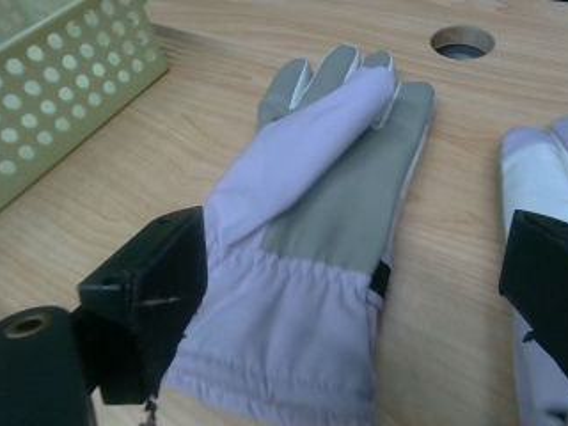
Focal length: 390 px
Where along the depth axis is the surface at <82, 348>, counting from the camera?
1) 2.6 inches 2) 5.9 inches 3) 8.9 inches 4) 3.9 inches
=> 1)
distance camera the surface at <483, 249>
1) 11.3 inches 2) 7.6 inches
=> 2)
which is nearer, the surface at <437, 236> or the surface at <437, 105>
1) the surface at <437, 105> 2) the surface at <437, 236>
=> 2)
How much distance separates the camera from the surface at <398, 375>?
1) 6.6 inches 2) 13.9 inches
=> 1)
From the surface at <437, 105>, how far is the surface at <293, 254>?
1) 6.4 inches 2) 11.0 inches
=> 1)
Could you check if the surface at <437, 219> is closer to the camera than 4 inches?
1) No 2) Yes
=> 1)
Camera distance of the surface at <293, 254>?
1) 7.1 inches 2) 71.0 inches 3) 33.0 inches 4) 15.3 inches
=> 1)
